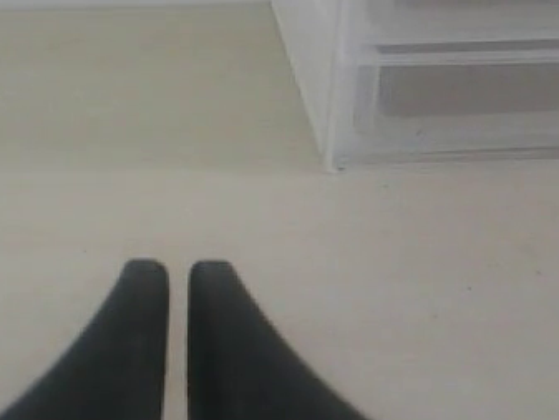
how far behind pixel <24, 301>, depth-wise, is pixel <367, 107>? Report lengths in centimeters. 8.1
Of pixel <7, 271> and pixel <85, 122>, which sits deeper in the scene? pixel <85, 122>
Find the depth of pixel <528, 405>. Report lengths in centimeters. 36.1
How far away does pixel <443, 263> sit from the point where this was shot? Report lengths in centimeters. 43.0
what is distance between pixel <24, 301> and pixel <7, 271>
Report lengths in centimeters. 2.5
